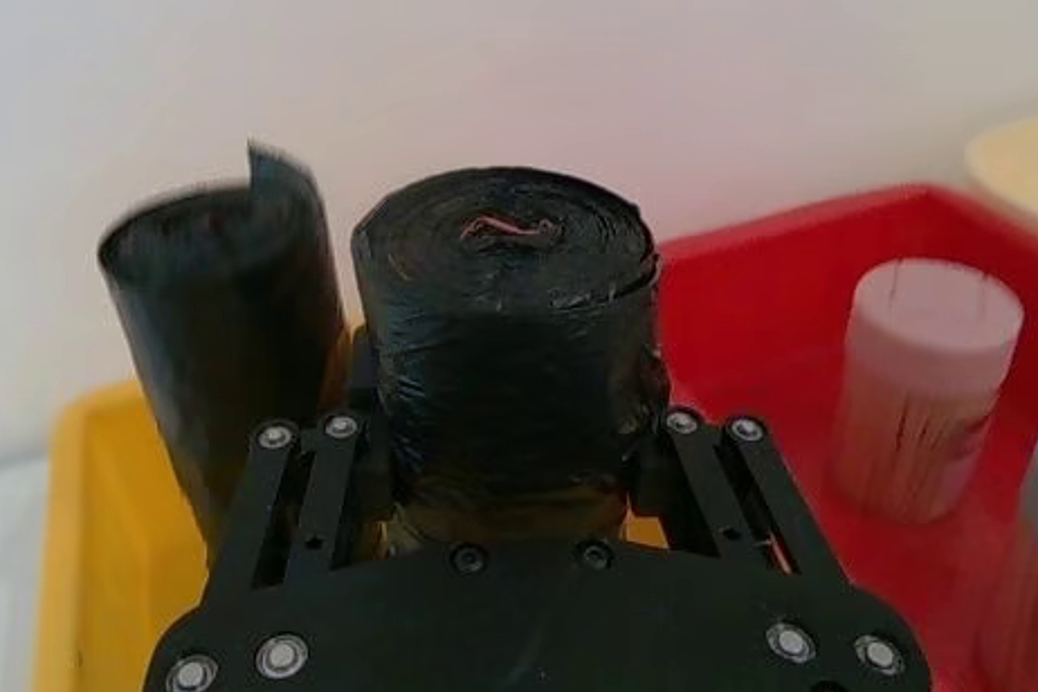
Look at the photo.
> Measure the pink-lidded jar seen at 933,329 for me, longest side.
~9.0 centimetres
